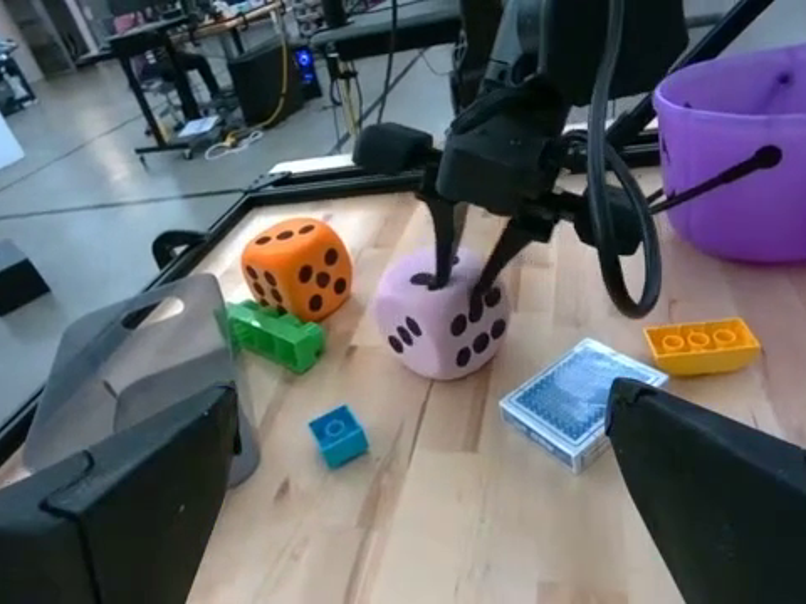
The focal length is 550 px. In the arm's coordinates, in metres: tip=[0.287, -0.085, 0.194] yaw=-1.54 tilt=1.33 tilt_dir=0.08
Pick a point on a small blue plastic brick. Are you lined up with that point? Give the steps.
Small blue plastic brick: at (336, 435)
Going straight down, the gripper lands: below the picture
Gap right in the picture ~ -0.081 m
Gap up in the picture ~ 0.181 m
Picture right, in the arm's axes = (cos(yaw), sin(yaw)) = (cos(-1.54), sin(-1.54)) = (0.031, -1.000)
Picture up, in the arm's axes = (-sin(yaw), cos(yaw)) = (1.000, 0.031)
Move = gap right * picture right + gap up * picture up = -0.081 * (0.031, -1.000) + 0.181 * (1.000, 0.031) = (0.178, 0.087) m
Target = tip + move = (0.287, -0.085) + (0.178, 0.087) = (0.465, 0.002) m
Length of the move = sqrt(0.178**2 + 0.087**2) = 0.198 m
Lined up (within 0.02 m)? 0.198 >= 0.02, so no
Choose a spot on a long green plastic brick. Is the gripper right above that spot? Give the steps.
Long green plastic brick: at (276, 336)
Going straight down, the gripper lands: below the picture
Gap right in the picture ~ -0.142 m
Gap up in the picture ~ 0.299 m
Picture right, in the arm's axes = (cos(yaw), sin(yaw)) = (cos(-1.54), sin(-1.54)) = (0.031, -1.000)
Picture up, in the arm's axes = (-sin(yaw), cos(yaw)) = (1.000, 0.031)
Move = gap right * picture right + gap up * picture up = -0.142 * (0.031, -1.000) + 0.299 * (1.000, 0.031) = (0.295, 0.151) m
Target = tip + move = (0.287, -0.085) + (0.295, 0.151) = (0.582, 0.066) m
Length of the move = sqrt(0.295**2 + 0.151**2) = 0.331 m
Lined up (within 0.02 m)? 0.331 >= 0.02, so no
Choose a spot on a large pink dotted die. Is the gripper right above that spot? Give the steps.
Large pink dotted die: at (449, 328)
Going straight down, the gripper lands: below the picture
Gap right in the picture ~ 0.006 m
Gap up in the picture ~ 0.232 m
Picture right, in the arm's axes = (cos(yaw), sin(yaw)) = (cos(-1.54), sin(-1.54)) = (0.031, -1.000)
Picture up, in the arm's axes = (-sin(yaw), cos(yaw)) = (1.000, 0.031)
Move = gap right * picture right + gap up * picture up = 0.006 * (0.031, -1.000) + 0.232 * (1.000, 0.031) = (0.232, 0.001) m
Target = tip + move = (0.287, -0.085) + (0.232, 0.001) = (0.519, -0.084) m
Length of the move = sqrt(0.232**2 + 0.001**2) = 0.232 m
Lined up (within 0.02 m)? 0.232 >= 0.02, so no
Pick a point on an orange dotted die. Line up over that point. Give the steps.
Orange dotted die: at (298, 267)
Going straight down, the gripper lands: below the picture
Gap right in the picture ~ -0.119 m
Gap up in the picture ~ 0.354 m
Picture right, in the arm's axes = (cos(yaw), sin(yaw)) = (cos(-1.54), sin(-1.54)) = (0.031, -1.000)
Picture up, in the arm's axes = (-sin(yaw), cos(yaw)) = (1.000, 0.031)
Move = gap right * picture right + gap up * picture up = -0.119 * (0.031, -1.000) + 0.354 * (1.000, 0.031) = (0.350, 0.130) m
Target = tip + move = (0.287, -0.085) + (0.350, 0.130) = (0.637, 0.045) m
Length of the move = sqrt(0.350**2 + 0.130**2) = 0.373 m
Lined up already (within 0.02 m)? 0.373 >= 0.02, so no
